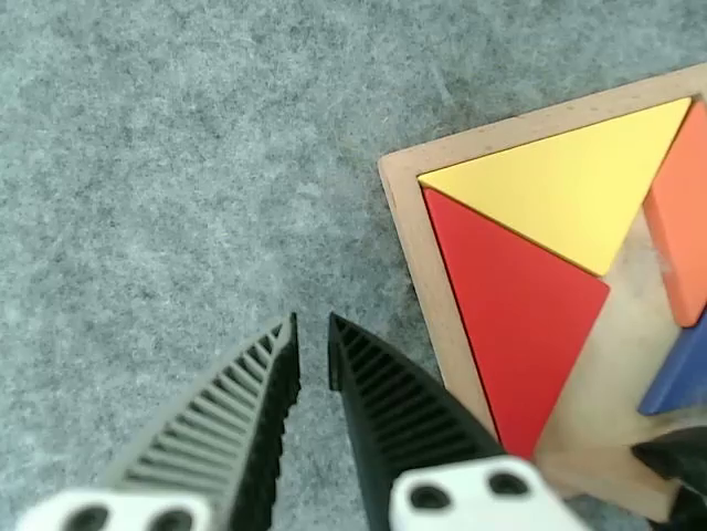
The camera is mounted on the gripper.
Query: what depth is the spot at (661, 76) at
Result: Roughly 0.172 m
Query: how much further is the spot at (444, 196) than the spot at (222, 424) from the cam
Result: Roughly 0.075 m
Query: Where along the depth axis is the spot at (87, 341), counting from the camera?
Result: Roughly 0.164 m
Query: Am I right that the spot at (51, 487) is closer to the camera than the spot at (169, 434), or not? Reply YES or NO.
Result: NO
